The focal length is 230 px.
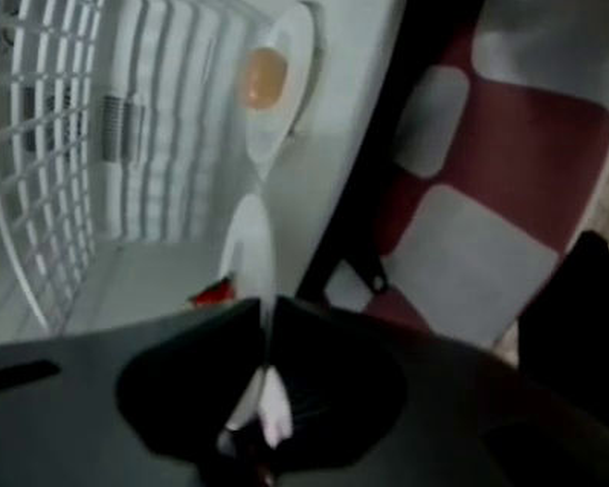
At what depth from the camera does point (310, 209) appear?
154 mm

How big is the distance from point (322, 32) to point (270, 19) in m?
0.116

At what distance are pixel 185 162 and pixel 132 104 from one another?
0.104 m

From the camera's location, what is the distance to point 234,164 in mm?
298

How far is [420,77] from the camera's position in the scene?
0.118 meters

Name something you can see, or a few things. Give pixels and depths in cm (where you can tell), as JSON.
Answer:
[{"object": "strawberry", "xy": [211, 293], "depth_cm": 16.5}, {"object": "plate", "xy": [248, 248]}]

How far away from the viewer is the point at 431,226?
0.434 ft

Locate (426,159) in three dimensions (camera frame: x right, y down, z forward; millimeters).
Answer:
(77, -48, 130)

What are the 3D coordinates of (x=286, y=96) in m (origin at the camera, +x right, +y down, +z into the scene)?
(-0.012, -0.119, 0.163)

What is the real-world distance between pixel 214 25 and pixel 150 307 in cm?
34.8

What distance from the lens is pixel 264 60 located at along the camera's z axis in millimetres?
149

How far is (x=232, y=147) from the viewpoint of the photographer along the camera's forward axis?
0.281 metres

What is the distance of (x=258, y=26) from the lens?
0.191 meters

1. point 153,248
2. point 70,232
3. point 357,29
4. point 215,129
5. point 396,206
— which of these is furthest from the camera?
point 153,248

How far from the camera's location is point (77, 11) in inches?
2.64

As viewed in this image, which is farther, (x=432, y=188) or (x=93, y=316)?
(x=93, y=316)

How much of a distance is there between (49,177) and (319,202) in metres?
0.232

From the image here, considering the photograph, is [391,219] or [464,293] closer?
[464,293]
